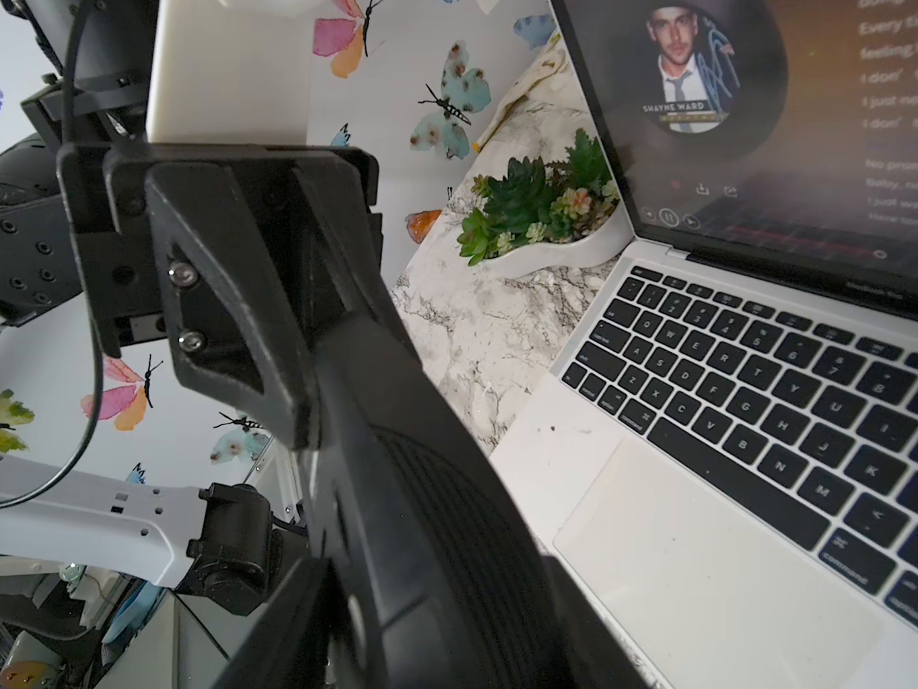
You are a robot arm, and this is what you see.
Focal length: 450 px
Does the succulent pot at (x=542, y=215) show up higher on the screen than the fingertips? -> yes
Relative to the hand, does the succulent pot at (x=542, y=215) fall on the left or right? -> right
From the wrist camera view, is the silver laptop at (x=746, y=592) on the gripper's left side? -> no
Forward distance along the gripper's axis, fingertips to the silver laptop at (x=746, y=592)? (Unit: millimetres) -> 83 millimetres
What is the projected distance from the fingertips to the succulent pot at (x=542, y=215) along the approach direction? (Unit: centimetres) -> 31.5 centimetres
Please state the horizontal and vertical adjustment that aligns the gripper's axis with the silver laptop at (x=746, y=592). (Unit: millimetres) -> right: 155 millimetres / down: 117 millimetres
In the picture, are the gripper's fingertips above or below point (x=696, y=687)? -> above
